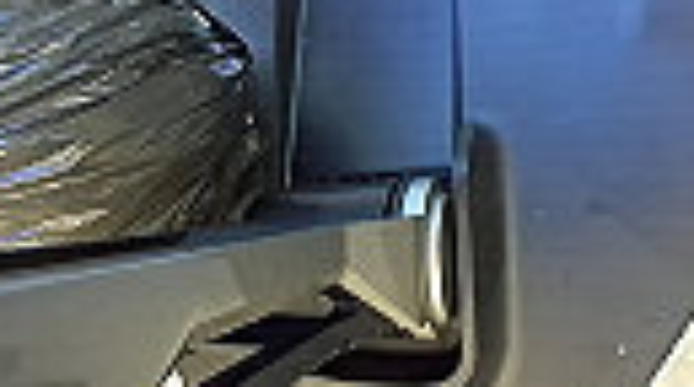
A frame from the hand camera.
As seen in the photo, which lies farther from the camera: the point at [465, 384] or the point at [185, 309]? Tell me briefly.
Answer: It's the point at [465, 384].
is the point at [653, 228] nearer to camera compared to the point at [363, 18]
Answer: Yep
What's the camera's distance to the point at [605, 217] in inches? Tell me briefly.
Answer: Roughly 14.0 inches from the viewpoint.
